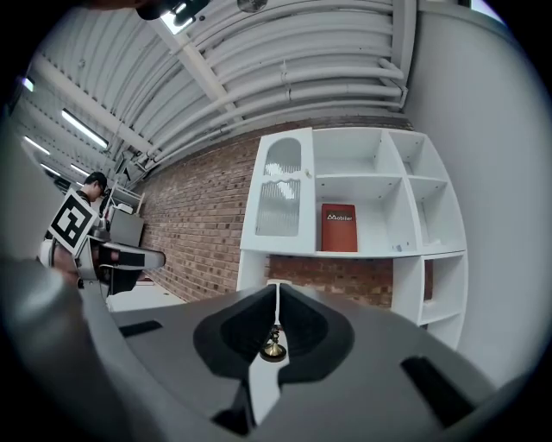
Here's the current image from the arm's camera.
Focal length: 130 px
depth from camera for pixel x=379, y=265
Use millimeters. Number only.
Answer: 602
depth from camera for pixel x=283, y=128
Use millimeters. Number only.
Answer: 1162
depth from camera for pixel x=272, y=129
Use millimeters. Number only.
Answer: 1204
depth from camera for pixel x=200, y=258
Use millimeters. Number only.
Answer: 988
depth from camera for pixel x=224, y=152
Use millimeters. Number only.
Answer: 1324
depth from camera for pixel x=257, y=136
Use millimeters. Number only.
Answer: 1231
